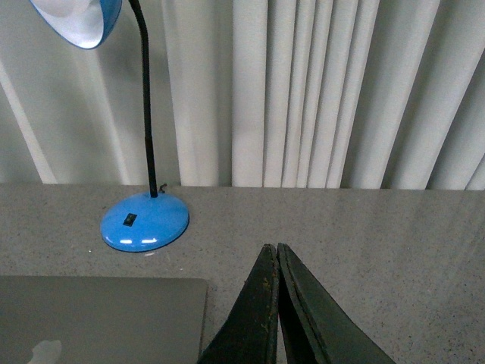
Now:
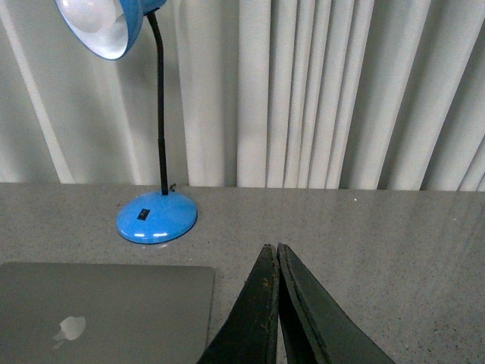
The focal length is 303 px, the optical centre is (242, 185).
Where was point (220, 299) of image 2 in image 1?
[214, 316]
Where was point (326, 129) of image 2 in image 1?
[327, 125]
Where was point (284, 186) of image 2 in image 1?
[282, 185]
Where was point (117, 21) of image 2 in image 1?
[92, 4]
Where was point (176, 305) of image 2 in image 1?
[164, 324]
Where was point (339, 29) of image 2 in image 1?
[344, 15]
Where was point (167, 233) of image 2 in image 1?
[156, 240]
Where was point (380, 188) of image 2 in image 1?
[383, 187]
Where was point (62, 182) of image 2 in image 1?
[44, 182]
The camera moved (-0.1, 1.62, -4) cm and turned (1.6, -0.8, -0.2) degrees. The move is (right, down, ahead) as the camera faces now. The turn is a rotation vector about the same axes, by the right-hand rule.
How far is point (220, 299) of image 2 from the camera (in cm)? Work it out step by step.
In image 1: (214, 316)
Lens distortion: small
Without the rotation = (214, 316) rotated by (-1.6, 0.8, 0.2) degrees = (217, 326)
Disparity in y = 326 - 299 = 27 px
Pixels from centre = 326 - 185 = 141 px
Depth = (focal length · move down - pixels from centre · move ahead) / disparity = (303 · 1.62 - 141 · (-4)) / 27 = (490.86 - (-564)) / 27 = 1054.86 / 27 = 39.1 cm
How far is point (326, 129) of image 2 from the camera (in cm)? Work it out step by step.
In image 1: (327, 125)
Lens distortion: small
Without the rotation = (327, 125) rotated by (-1.6, 0.8, 0.2) degrees = (331, 134)
Disparity in x = 331 - 326 = 5 px, too small to triangulate
Estimated depth ≈ 55.8 cm
